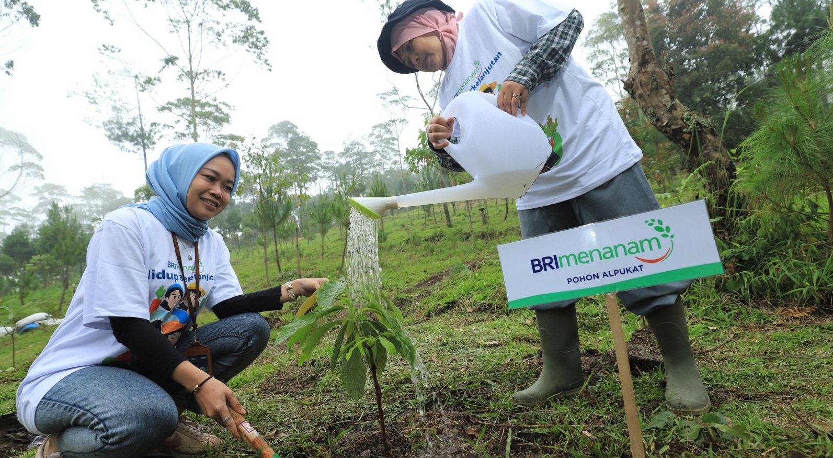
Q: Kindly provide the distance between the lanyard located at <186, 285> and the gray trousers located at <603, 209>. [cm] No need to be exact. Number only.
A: 138
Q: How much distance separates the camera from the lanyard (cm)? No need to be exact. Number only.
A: 163
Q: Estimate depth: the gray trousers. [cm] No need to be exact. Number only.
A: 149
